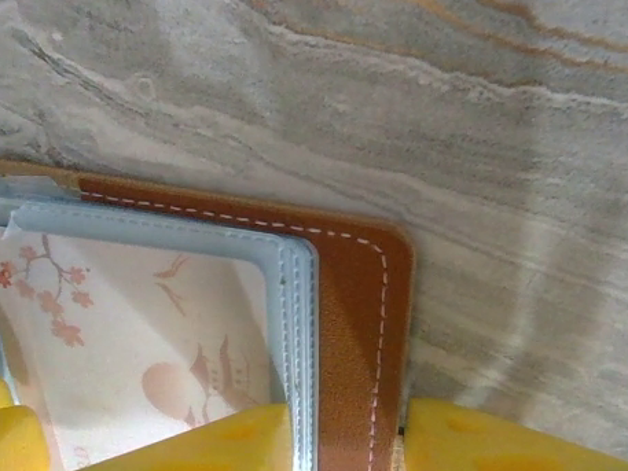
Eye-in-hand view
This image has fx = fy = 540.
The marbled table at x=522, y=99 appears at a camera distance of 6.7 cm.
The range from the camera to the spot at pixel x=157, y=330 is 9.4 cm.
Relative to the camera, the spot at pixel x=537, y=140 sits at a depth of 6.8 cm.
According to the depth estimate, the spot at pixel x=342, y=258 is 8.1 cm from the camera.
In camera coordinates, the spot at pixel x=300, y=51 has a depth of 7.4 cm.
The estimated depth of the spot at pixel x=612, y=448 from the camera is 8.3 cm.
